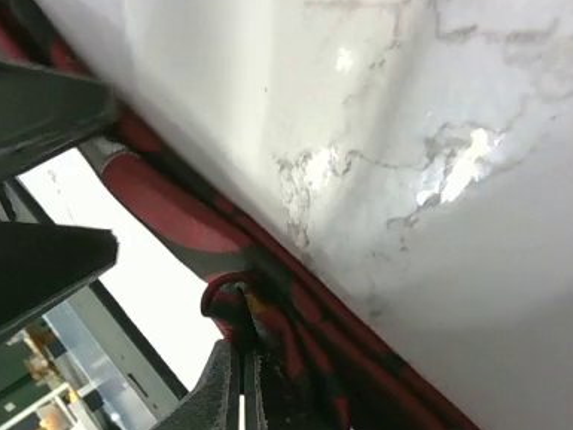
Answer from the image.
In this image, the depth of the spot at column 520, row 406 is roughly 9.1 cm.
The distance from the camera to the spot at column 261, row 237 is 13.1 cm.
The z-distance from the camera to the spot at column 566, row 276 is 7.2 cm.
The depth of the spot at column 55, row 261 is 18.5 cm.
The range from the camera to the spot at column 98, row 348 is 49.0 cm.
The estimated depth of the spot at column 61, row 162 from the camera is 25.4 cm.
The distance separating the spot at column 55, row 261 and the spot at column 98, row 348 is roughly 33.2 cm.
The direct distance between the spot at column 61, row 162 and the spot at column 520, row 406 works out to 21.9 cm.
